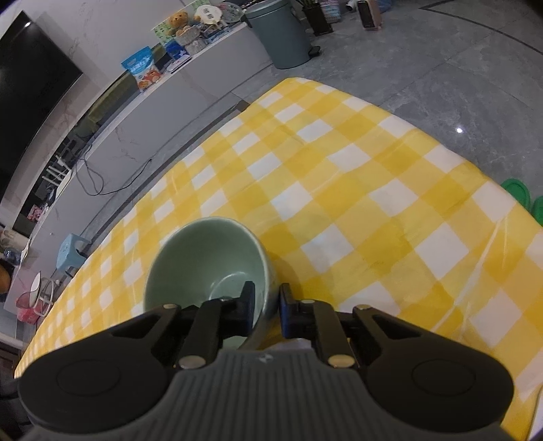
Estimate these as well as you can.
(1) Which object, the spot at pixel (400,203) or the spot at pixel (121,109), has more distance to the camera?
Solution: spot at pixel (121,109)
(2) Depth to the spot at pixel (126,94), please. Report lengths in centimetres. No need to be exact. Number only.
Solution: 127
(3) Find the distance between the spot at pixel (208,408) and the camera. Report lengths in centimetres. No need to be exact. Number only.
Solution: 4
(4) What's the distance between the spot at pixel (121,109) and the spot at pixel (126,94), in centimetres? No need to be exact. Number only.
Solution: 10
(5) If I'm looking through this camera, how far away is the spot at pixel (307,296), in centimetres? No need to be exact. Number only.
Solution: 17
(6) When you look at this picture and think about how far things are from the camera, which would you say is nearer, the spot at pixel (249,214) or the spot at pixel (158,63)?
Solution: spot at pixel (249,214)
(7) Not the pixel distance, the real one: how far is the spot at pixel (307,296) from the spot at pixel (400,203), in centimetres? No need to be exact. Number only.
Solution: 9
